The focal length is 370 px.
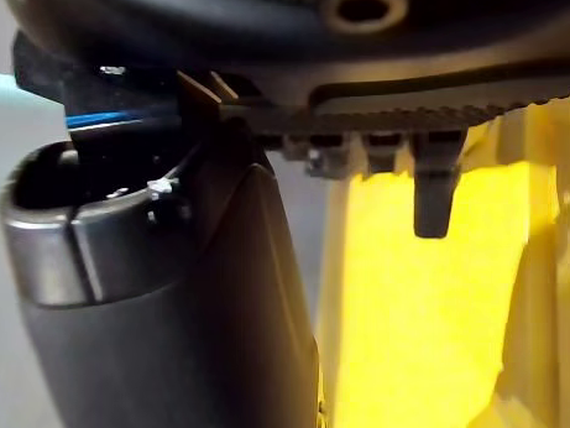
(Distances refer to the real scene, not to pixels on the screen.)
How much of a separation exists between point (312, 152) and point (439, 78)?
0.04 meters

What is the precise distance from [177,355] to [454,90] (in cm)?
6.1

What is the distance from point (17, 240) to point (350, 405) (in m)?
0.18

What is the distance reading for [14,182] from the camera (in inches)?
2.33

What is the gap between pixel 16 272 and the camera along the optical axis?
53 millimetres

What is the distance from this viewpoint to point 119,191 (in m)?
0.06

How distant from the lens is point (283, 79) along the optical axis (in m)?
0.06

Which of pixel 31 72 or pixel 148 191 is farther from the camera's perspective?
pixel 31 72

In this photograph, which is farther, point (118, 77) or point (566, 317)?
point (566, 317)

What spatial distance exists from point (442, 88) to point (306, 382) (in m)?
0.07

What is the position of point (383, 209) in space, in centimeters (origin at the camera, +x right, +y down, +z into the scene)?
(4.7, -0.2, 17.3)

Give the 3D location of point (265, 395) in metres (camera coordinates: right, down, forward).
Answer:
(-0.003, 0.031, 0.068)

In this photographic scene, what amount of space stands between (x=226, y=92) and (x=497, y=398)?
10.2 cm

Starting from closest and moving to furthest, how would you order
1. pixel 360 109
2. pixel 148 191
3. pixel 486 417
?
pixel 148 191 < pixel 360 109 < pixel 486 417

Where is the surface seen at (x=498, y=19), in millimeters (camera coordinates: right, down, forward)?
(30, -28, 49)

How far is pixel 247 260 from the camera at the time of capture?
64mm

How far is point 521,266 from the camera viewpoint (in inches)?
3.65

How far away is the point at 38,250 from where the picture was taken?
0.05m

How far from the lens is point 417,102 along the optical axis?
66 millimetres

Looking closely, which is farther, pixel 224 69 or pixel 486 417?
pixel 486 417

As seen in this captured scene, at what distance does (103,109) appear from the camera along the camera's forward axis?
58mm

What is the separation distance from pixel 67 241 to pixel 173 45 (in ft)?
0.10

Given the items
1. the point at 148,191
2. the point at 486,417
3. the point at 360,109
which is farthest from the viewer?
the point at 486,417
